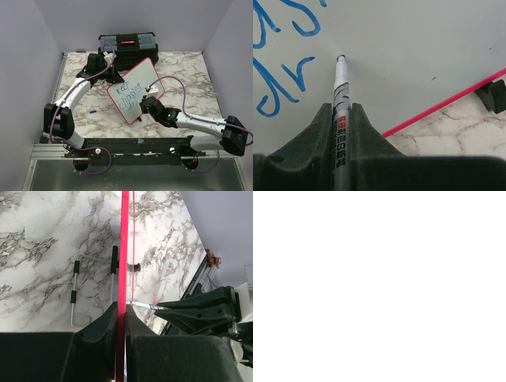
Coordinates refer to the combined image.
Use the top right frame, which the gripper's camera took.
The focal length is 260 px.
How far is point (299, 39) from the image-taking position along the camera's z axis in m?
0.171

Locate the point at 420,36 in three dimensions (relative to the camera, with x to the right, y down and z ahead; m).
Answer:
(0.031, -0.045, 0.197)

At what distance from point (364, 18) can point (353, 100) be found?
0.068 m

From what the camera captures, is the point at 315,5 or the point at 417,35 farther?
the point at 417,35

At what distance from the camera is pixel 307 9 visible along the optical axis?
16.1 centimetres

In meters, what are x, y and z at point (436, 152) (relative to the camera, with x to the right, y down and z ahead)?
(0.053, 0.053, 0.257)

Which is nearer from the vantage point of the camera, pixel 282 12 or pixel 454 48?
pixel 282 12

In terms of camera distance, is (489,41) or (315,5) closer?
(315,5)

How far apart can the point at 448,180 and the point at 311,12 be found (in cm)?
15.3

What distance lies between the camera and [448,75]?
22.6cm

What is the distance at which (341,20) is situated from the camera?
0.172 m

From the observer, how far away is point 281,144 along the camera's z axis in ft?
0.710

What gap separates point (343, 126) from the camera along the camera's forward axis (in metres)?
0.118

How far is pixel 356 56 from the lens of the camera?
0.191 meters

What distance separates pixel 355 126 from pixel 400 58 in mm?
106

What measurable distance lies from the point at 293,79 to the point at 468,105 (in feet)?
0.542

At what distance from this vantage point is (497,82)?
0.732 feet

